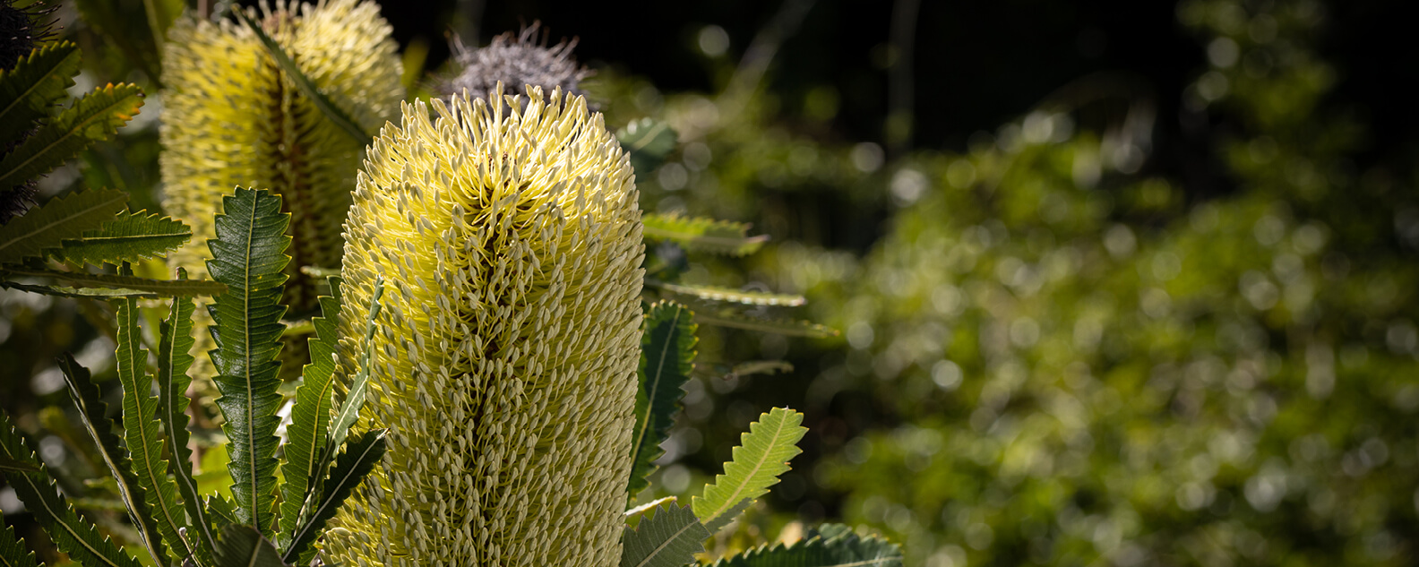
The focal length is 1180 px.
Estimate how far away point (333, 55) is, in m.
0.442
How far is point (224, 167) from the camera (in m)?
0.433
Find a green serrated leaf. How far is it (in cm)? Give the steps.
Location: (250, 343)
Edge pixels: (247, 190), (262, 533)
Apparent span = sqrt((262 - 247)**2 + (533 - 190)**2) = 343 px
True span ~ 9.4 cm
Distance from the camera = focal length * true span / apparent span = 1180 * 9.4 / 343 = 32.3 cm
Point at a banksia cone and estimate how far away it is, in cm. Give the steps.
Location: (514, 65)
Edge pixels: (444, 80), (589, 71)
Apparent span = sqrt((589 - 444)**2 + (80 - 71)**2) = 145 px
True span ~ 5.6 cm
Distance from the camera = focal length * true span / apparent span = 1180 * 5.6 / 145 = 45.6 cm
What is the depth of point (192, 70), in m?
0.440
